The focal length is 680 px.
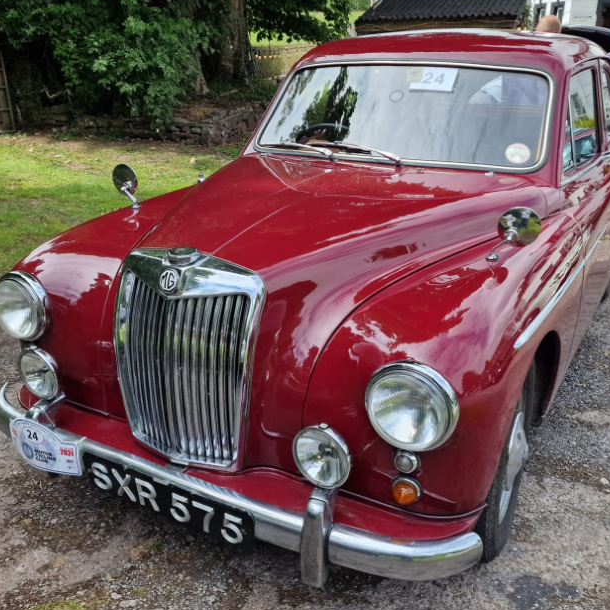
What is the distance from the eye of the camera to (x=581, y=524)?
115 inches

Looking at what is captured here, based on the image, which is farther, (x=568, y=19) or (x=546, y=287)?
(x=568, y=19)

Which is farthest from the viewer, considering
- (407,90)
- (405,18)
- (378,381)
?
(405,18)

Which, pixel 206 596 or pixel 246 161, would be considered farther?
pixel 246 161

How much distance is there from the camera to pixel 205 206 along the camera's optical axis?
3.03m

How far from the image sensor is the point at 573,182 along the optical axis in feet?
11.1

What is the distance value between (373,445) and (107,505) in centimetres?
145

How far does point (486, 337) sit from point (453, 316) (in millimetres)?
123

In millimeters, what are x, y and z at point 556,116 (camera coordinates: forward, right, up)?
(3299, 1200, 898)

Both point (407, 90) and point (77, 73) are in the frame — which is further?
point (77, 73)

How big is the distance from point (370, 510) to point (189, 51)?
10.9 meters

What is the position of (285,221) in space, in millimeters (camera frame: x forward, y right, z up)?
(2747, -78, 333)

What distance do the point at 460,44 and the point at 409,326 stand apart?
2078mm

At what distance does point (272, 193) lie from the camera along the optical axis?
3047 millimetres

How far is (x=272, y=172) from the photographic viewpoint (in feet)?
11.0

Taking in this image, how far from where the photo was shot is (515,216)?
8.28 ft

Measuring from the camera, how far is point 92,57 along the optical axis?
11248mm

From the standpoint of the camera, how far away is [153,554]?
8.90 feet

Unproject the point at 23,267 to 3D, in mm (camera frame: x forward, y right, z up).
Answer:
(2889, -1191, 158)

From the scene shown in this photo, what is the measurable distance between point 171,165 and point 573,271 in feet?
26.0

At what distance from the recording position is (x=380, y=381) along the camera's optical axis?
205 cm

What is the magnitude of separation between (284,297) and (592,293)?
2.19m

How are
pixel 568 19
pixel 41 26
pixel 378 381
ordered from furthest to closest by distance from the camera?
pixel 568 19, pixel 41 26, pixel 378 381
